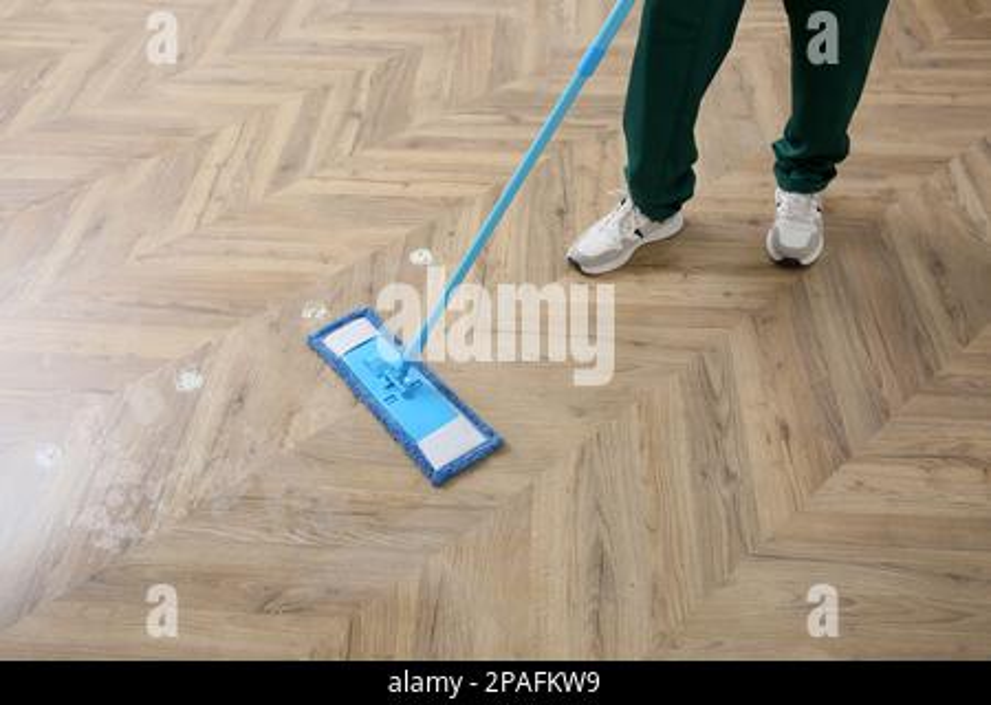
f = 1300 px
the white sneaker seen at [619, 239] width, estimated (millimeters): 101
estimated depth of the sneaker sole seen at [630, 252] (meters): 2.633
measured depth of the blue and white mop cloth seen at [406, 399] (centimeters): 238.4
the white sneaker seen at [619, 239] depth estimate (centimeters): 260.6
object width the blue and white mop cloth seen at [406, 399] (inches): 5.1
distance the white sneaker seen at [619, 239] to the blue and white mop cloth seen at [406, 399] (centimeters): 56.6
